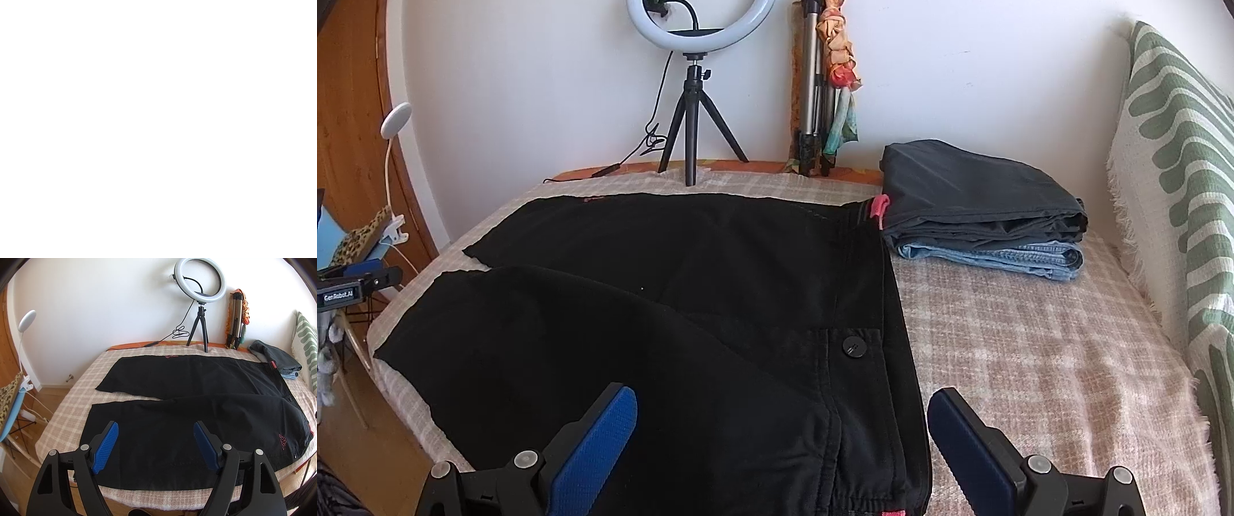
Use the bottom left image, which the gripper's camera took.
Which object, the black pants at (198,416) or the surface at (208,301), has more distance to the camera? Probably the surface at (208,301).
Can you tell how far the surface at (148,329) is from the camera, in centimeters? 57.1 cm, roughly.
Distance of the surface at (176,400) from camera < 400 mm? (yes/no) Yes
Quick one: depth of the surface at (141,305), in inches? Estimated at 19.2 in.
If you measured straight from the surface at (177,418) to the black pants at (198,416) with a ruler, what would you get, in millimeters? Just about 41 mm.
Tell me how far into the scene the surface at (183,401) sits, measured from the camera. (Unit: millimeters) Roughly 244 mm.
